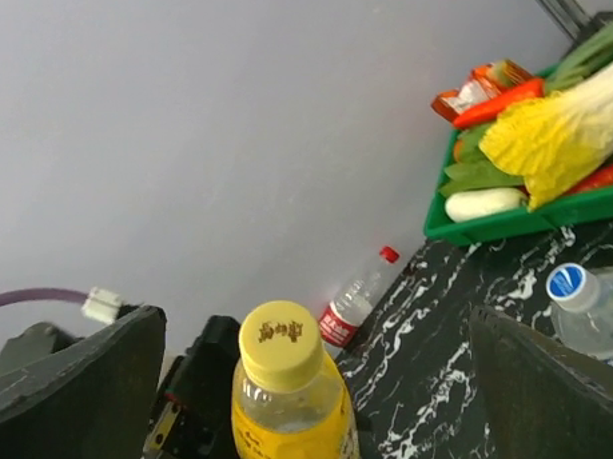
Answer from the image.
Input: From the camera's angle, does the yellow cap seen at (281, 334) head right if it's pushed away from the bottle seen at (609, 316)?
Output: no
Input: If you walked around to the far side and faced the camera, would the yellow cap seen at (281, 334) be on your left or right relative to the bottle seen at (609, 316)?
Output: right
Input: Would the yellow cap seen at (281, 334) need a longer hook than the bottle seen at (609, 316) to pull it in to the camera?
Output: no
